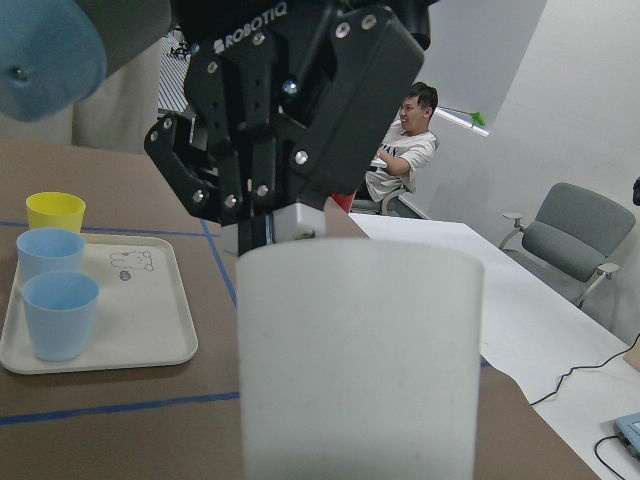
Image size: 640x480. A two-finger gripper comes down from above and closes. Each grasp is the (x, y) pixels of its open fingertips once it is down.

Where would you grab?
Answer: [[14, 311], [103, 309]]

